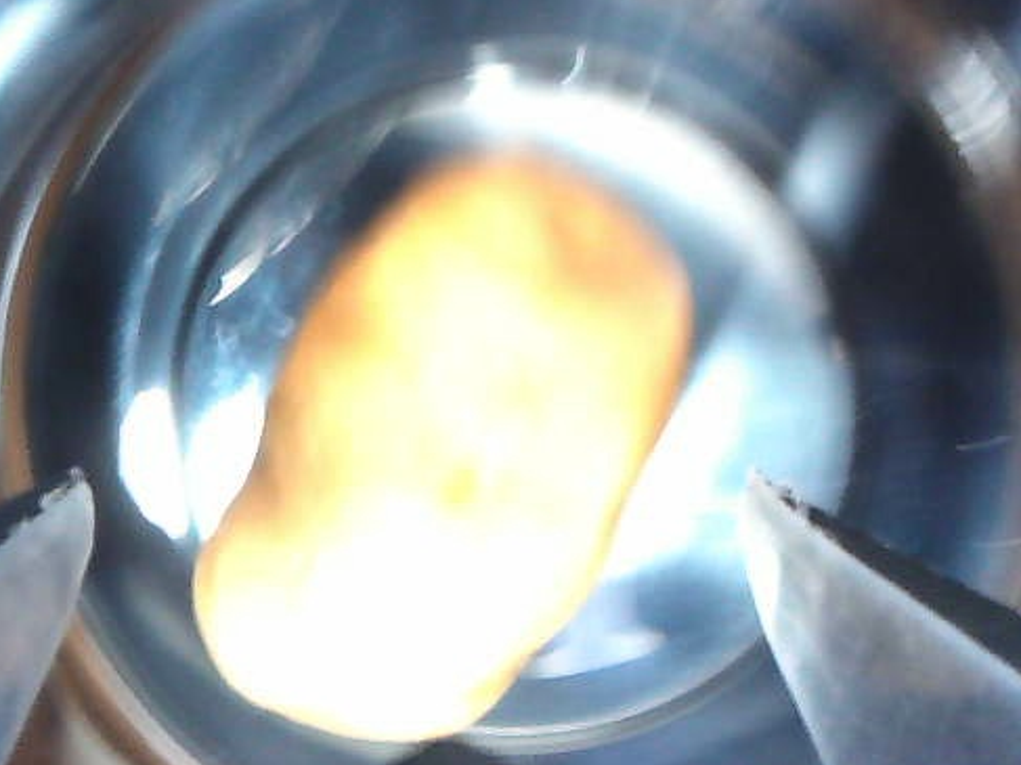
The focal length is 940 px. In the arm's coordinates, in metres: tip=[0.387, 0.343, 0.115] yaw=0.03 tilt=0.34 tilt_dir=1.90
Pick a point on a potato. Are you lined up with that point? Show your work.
Potato: at (472, 397)
Going straight down, the gripper lands at: (435, 498)
Gap right in the picture ~ 0.005 m
Gap up in the picture ~ 0.016 m
Picture right, in the arm's axes = (cos(yaw), sin(yaw)) = (cos(0.03), sin(0.03)) = (1.000, 0.030)
Picture up, in the arm's axes = (-sin(yaw), cos(yaw)) = (-0.030, 1.000)
Move = gap right * picture right + gap up * picture up = 0.005 * (1.000, 0.030) + 0.016 * (-0.030, 1.000) = (0.005, 0.016) m
Target = tip + move = (0.387, 0.343) + (0.005, 0.016) = (0.392, 0.359) m
Distance to move = sqrt(0.005**2 + 0.016**2) = 0.017 m
Lined up (within 0.02 m)? 0.017 < 0.02, so yes
